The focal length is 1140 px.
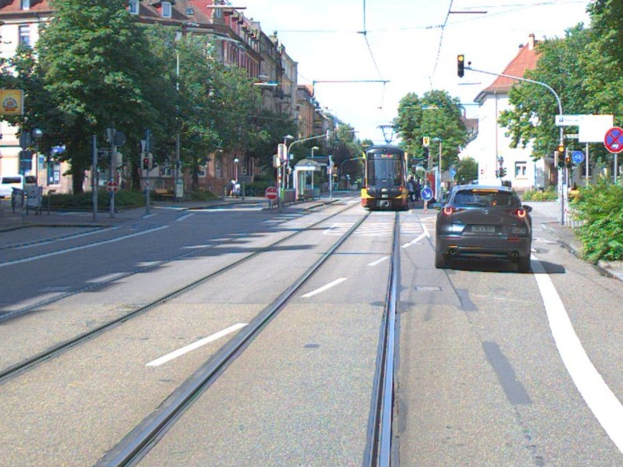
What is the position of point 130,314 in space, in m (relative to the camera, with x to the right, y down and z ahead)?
(-2.14, 0.92, 13.93)

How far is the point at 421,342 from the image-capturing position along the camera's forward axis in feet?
36.7

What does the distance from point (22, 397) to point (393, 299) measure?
312 inches

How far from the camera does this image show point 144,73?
226 feet

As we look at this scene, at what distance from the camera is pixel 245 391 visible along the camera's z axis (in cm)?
860

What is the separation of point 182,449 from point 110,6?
63.6m

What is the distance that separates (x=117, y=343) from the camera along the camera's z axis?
11238 mm

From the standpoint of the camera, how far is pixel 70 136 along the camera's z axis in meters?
69.1

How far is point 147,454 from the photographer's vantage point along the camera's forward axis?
680 centimetres

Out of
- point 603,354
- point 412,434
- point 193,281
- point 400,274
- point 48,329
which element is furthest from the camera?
point 400,274

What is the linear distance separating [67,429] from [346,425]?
1.75m

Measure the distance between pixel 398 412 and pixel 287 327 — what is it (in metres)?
4.72

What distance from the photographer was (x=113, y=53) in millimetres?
68066

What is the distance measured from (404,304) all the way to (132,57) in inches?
2150

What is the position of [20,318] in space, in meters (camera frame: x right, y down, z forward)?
(-3.31, 0.92, 13.55)

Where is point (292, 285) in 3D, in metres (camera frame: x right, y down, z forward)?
(-0.28, 0.75, 17.53)

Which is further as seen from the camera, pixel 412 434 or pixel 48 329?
pixel 48 329

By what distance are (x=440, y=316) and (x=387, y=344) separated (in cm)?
251

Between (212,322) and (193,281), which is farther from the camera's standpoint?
(193,281)

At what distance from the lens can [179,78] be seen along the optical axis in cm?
7743

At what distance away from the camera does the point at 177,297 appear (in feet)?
51.9

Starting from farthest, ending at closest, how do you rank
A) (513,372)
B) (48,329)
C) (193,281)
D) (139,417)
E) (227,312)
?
(193,281), (227,312), (48,329), (513,372), (139,417)

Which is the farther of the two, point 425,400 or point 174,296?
point 174,296
